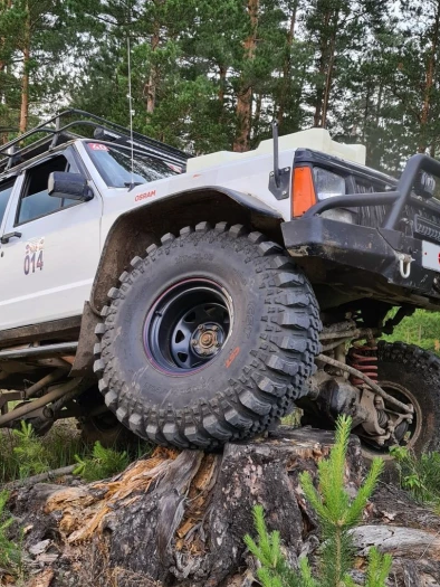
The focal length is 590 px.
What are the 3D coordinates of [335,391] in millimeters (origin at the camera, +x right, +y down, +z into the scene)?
(619, 530, 3205)

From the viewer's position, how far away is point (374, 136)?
19318mm

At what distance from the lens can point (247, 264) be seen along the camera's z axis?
275cm

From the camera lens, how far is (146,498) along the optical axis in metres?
2.69

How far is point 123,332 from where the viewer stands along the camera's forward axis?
2963 mm

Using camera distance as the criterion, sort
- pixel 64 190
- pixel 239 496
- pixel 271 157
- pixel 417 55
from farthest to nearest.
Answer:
pixel 417 55
pixel 64 190
pixel 271 157
pixel 239 496

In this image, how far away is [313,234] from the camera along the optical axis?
101 inches

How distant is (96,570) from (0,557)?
593 millimetres

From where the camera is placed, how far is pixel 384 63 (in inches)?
716

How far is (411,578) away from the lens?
2.02 meters

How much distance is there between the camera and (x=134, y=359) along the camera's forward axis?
2.86 m

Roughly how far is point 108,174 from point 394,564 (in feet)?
9.07

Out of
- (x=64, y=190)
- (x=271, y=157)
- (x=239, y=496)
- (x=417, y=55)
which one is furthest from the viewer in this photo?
(x=417, y=55)

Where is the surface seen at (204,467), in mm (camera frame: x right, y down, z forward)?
(-72, 821, 2770)

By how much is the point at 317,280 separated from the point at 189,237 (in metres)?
0.69

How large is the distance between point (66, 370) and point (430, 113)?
17.4 metres

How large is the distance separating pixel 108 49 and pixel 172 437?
14.1 meters

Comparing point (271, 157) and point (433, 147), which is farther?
point (433, 147)

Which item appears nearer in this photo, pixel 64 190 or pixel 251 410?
pixel 251 410

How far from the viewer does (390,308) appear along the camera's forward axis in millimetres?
3764

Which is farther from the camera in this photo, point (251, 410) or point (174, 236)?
point (174, 236)

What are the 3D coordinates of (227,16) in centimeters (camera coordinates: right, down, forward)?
(14, -561, 1219)

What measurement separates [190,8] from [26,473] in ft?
32.9
